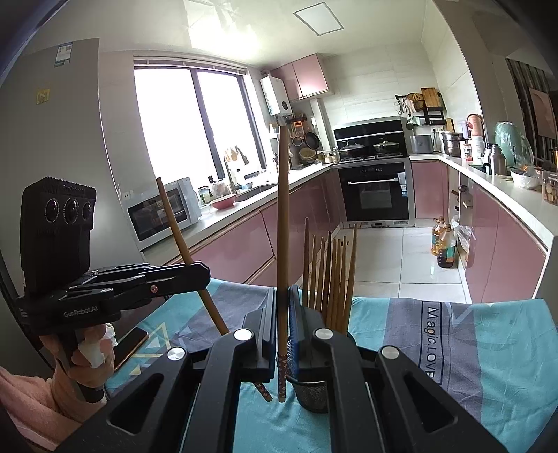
### what's the real distance the spot at pixel (251, 375) to the spot at pixel (251, 283)
1.14 m

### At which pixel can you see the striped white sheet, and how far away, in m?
no striped white sheet in view

### Judging by depth only, is the spot at pixel (306, 74) nearer to the viewer than the phone? Write 1 for yes and 0 for no.
0

### Can you tell me which is farther away, the spot at pixel (271, 135) or the spot at pixel (439, 171)?
the spot at pixel (271, 135)

